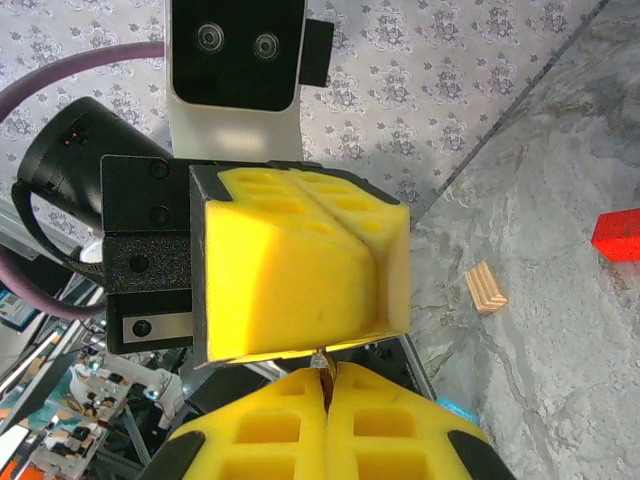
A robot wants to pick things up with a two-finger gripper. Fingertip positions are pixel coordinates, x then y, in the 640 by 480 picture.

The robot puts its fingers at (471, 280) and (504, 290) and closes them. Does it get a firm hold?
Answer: No

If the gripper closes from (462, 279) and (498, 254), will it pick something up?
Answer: No

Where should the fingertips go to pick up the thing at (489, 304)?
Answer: [[469, 302], [507, 274]]

